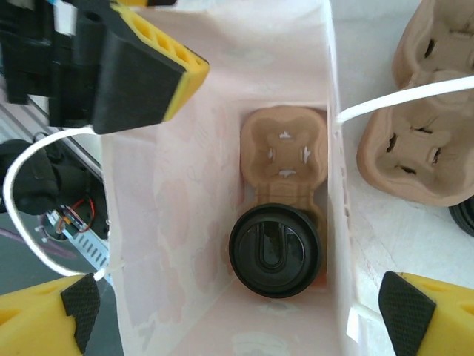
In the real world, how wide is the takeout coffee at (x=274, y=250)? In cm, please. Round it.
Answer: 8
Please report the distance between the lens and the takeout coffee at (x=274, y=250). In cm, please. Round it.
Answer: 27
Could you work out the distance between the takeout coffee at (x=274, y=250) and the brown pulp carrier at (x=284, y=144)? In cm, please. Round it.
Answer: 15
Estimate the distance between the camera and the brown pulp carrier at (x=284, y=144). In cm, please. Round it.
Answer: 37
